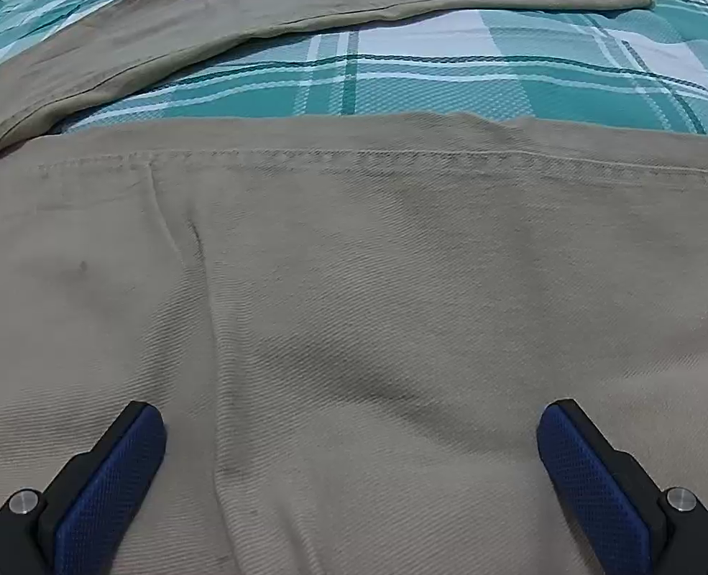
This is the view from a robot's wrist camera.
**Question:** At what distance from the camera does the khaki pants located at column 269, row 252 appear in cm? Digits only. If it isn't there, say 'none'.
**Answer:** 13.5

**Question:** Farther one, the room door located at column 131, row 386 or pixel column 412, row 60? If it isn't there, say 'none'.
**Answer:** none

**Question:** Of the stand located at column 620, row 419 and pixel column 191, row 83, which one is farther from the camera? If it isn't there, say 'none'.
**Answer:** none

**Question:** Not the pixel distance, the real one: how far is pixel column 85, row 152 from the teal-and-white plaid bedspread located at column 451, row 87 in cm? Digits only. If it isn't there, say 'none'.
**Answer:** 18.3

